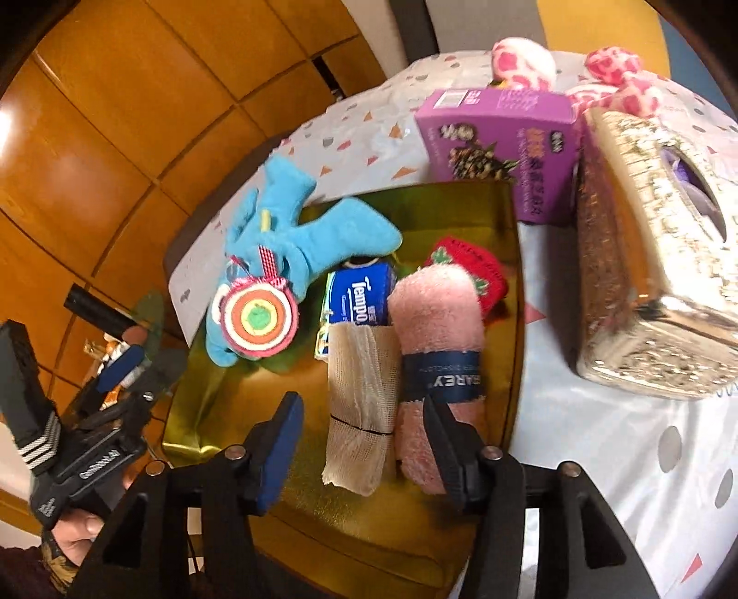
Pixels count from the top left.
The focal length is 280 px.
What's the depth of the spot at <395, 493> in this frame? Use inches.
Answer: Around 6.2 inches
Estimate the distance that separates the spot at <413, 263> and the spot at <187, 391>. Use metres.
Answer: Around 0.254 metres
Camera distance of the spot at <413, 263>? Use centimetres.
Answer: Around 23.7 centimetres
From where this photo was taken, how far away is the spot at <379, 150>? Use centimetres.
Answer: Around 35.3 centimetres
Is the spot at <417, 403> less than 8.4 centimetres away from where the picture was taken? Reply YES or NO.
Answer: NO
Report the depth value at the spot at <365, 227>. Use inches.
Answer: Around 8.1 inches
